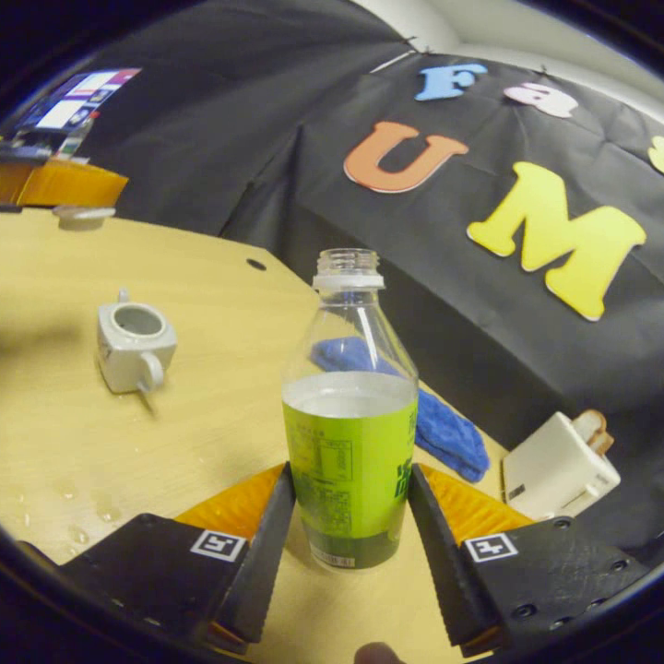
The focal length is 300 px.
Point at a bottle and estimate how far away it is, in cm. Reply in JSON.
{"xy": [349, 376], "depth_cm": 10.5}
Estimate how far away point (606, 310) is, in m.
0.44
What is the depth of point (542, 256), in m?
0.52
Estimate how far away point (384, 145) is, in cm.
70.3
